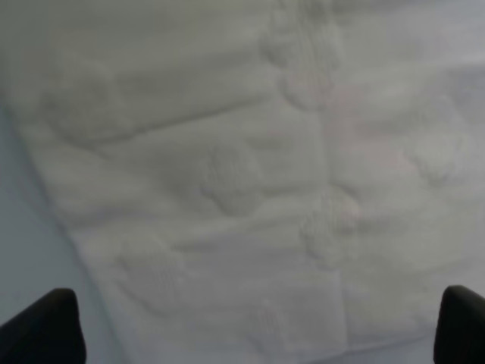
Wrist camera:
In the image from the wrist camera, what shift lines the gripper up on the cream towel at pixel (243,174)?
Left 0.4 cm and up 0.4 cm

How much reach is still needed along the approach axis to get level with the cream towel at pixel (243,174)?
8.3 cm

